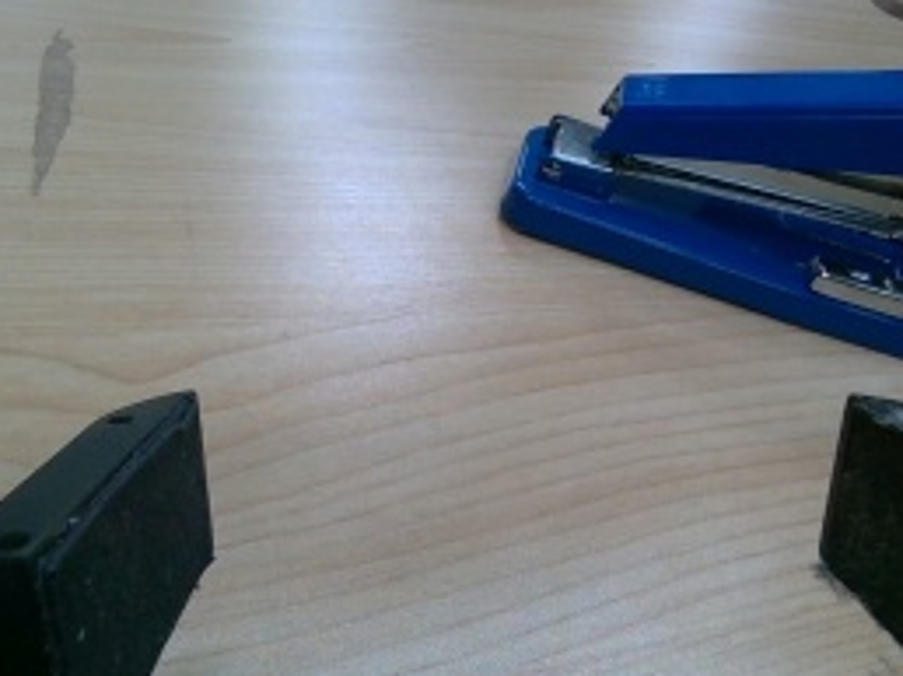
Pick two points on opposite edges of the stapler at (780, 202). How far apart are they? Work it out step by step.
Real size ≈ 6.1 cm
Endpoints: (748, 306), (821, 72)
Size in the image = √((821 - 748)² + (306 - 72)²) = 245 px
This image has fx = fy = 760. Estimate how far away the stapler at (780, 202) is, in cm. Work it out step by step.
Depth = focal length · real size / size in the image = 760 · 6.1 / 245 = 18.9 cm
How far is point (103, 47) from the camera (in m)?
0.236
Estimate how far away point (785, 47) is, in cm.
37.3
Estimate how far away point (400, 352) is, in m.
0.170
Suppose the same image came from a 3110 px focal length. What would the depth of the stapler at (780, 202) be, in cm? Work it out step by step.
Depth = focal length · real size / size in the image = 3110 · 6.1 / 245 = 77.4 cm
